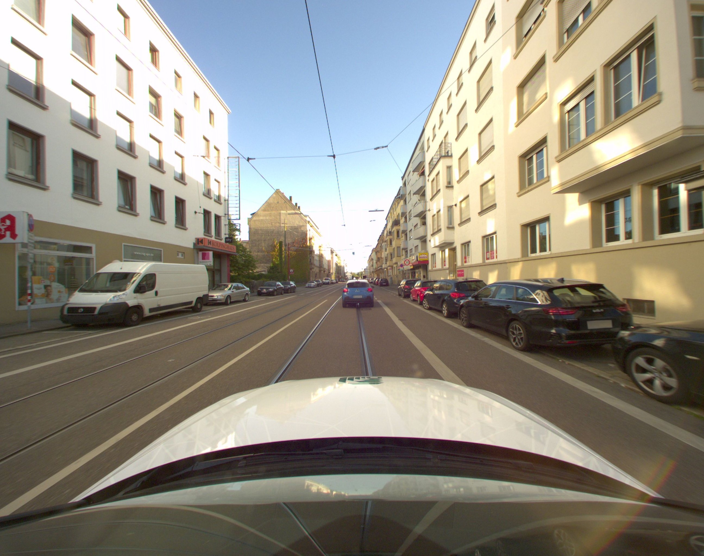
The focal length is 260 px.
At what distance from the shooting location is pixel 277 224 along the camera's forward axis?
65.0 m

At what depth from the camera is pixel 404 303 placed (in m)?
16.0

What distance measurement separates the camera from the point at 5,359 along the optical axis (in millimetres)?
5675

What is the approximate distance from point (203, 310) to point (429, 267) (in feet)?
71.3

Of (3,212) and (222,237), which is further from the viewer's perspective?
(222,237)

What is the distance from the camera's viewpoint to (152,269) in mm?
10650

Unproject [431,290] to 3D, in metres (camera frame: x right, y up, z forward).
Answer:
(3.43, -0.65, 12.18)

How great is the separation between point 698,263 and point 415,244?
29.8 meters

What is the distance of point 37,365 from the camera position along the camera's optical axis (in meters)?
4.98

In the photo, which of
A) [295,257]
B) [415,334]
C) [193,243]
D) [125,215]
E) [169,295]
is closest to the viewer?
[415,334]

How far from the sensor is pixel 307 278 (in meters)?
64.5

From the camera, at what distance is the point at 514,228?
1275 centimetres

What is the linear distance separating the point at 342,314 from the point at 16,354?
8936 millimetres

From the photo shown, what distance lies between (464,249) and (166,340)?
60.2ft

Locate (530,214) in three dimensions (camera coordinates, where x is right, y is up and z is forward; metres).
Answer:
(7.61, 2.67, 11.54)

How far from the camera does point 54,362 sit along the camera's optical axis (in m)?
5.18

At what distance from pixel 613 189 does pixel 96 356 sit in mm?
13878

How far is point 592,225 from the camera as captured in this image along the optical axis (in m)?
8.56

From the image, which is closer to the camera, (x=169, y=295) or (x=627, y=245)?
(x=627, y=245)

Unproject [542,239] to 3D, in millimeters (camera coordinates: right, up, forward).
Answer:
(9025, 1761, 12782)

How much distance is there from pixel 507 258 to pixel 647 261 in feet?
21.6

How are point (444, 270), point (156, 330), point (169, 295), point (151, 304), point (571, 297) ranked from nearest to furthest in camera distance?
point (571, 297)
point (156, 330)
point (151, 304)
point (169, 295)
point (444, 270)

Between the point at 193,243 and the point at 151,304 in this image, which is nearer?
the point at 151,304
